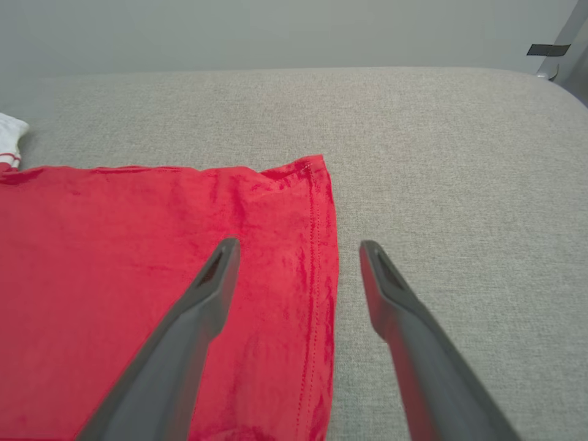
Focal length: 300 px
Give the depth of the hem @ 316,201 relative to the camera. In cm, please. About 21.5 centimetres from the camera.
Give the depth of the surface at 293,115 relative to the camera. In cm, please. About 28.7 centimetres from the camera.
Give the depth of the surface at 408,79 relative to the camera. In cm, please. About 32.9 centimetres from the camera.
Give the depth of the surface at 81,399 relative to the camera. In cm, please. About 15.8 centimetres from the camera.
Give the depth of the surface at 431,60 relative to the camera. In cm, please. About 53.3 centimetres from the camera.
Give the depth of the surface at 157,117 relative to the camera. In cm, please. About 29.0 centimetres from the camera.
